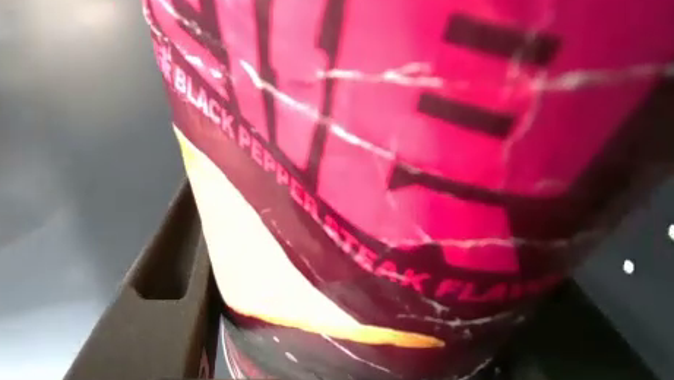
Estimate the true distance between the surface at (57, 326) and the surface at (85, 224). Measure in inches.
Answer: Approximately 1.8 inches.
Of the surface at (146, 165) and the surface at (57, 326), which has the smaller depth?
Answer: The surface at (57, 326).
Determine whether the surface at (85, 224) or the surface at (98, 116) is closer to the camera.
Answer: The surface at (85, 224).
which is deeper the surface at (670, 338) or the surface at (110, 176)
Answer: The surface at (110, 176).
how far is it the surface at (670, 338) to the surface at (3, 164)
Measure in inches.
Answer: Approximately 11.7 inches.
